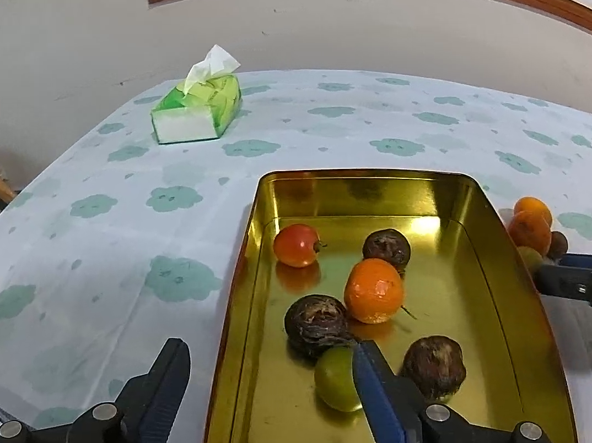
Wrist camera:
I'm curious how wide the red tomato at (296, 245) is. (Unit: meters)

approx. 0.033 m

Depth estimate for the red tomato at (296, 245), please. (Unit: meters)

approx. 0.235 m

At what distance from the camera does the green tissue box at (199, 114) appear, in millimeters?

approx. 403 mm

